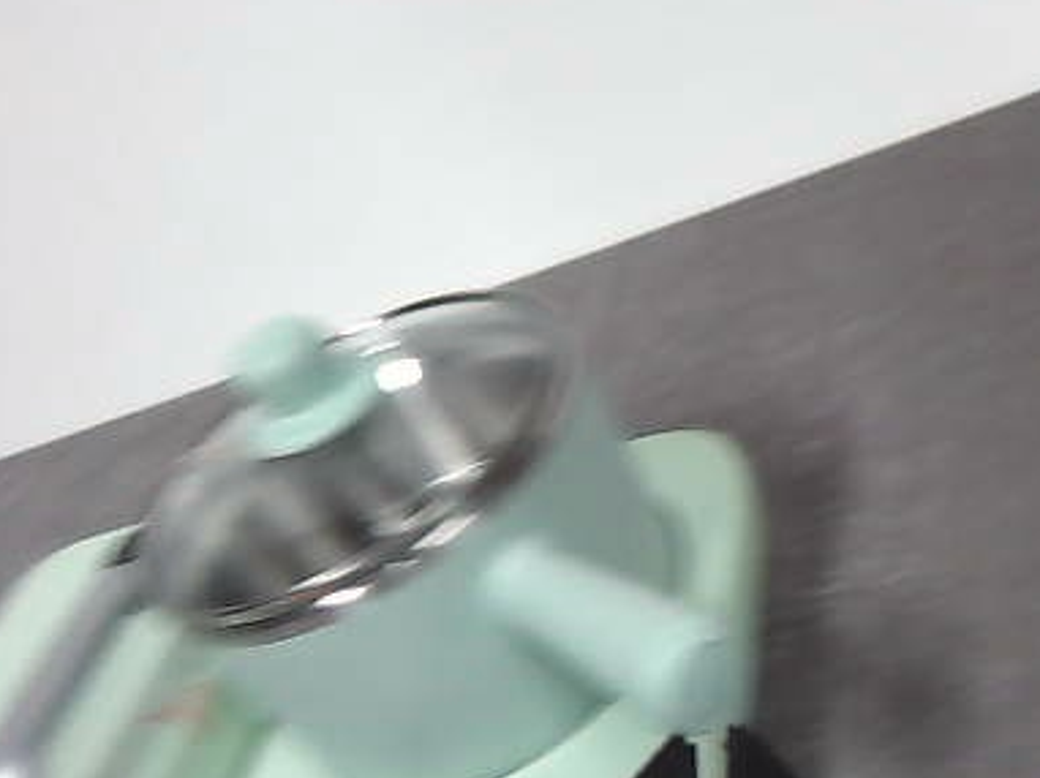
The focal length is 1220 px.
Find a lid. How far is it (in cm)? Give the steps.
Location: (371, 436)
Opposite edges: (165, 606), (507, 294)
Size in the image = √((507 − 165)² + (606 − 294)²) = 463 px
Physical size ≈ 14.9 cm
Distance from the camera = focal length × physical size ÷ size in the image = 1220 × 14.9 ÷ 463 = 39.3 cm
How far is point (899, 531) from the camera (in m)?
0.483
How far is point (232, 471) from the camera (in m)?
0.414
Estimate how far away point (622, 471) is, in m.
0.399
